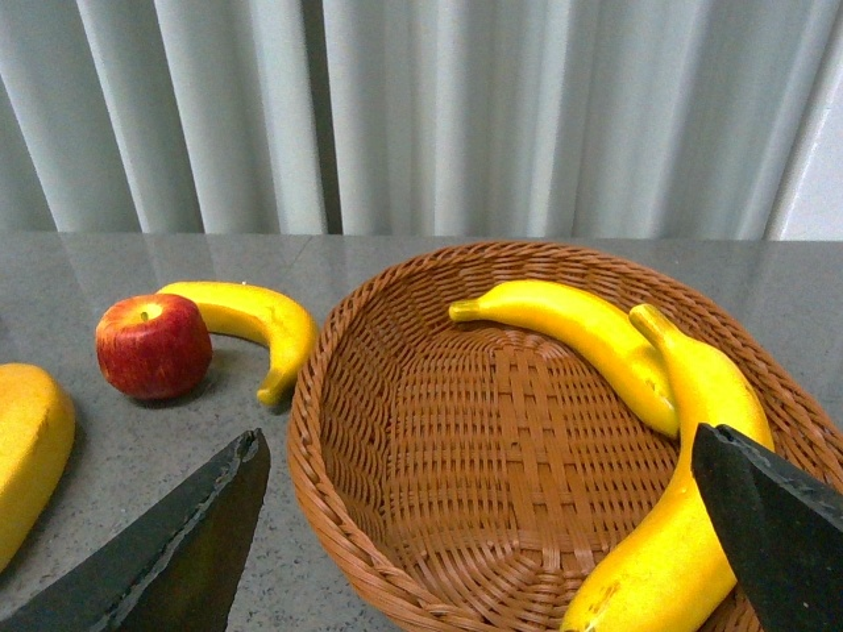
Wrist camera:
| Tool tip up/down in camera frame to the banana at x=665, y=578 | down |
| the red apple at x=153, y=339 left-right relation to gripper | left |
| the banana at x=665, y=578 left-right relation to gripper | right |
| the banana at x=665, y=578 along-axis offset from fingertips | 1.5 inches |
